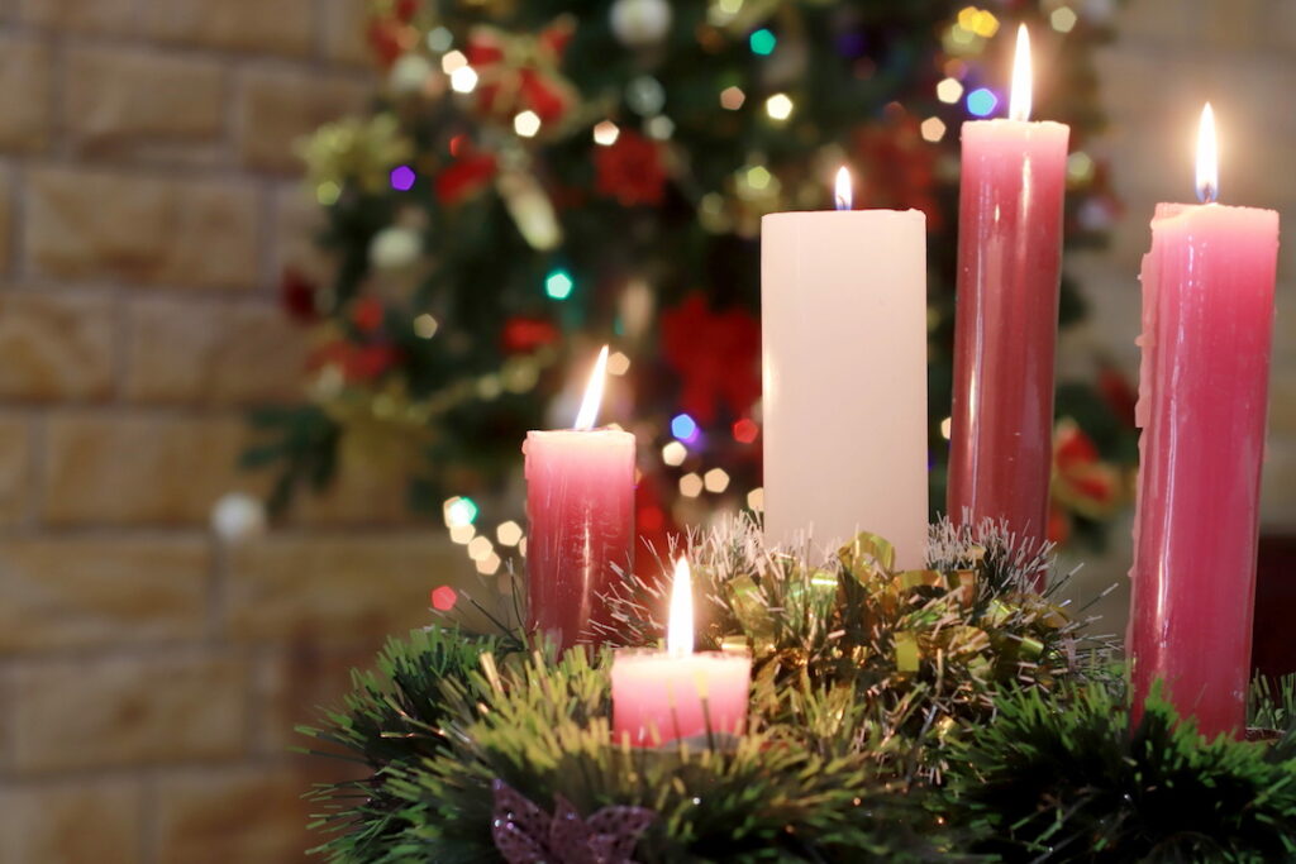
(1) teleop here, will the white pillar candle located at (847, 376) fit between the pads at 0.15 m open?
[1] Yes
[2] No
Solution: 1
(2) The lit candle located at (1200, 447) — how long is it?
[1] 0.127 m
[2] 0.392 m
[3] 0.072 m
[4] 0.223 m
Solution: 4
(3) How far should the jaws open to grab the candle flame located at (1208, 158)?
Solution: 0.008 m
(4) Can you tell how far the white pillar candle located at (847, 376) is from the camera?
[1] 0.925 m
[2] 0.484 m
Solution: 1
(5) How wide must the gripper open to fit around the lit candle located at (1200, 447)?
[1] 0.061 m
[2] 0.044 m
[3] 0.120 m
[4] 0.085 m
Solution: 2
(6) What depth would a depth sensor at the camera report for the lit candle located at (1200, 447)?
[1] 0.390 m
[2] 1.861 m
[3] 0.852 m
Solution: 3
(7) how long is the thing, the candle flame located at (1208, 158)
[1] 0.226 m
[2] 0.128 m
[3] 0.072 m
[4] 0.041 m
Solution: 4
